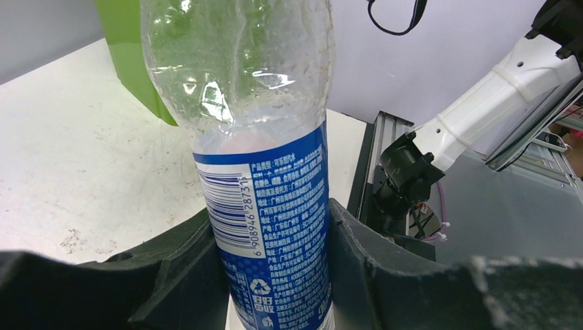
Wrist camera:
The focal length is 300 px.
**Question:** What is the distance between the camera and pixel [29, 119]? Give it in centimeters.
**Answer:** 52.1 cm

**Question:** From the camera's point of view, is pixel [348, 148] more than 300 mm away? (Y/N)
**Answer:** Y

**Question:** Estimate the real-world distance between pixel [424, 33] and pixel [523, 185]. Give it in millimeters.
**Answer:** 431 mm

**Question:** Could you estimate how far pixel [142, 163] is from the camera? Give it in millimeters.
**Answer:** 508 mm

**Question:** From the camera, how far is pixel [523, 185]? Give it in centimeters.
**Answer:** 69.7 cm

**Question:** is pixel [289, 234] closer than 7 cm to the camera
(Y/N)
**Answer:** N

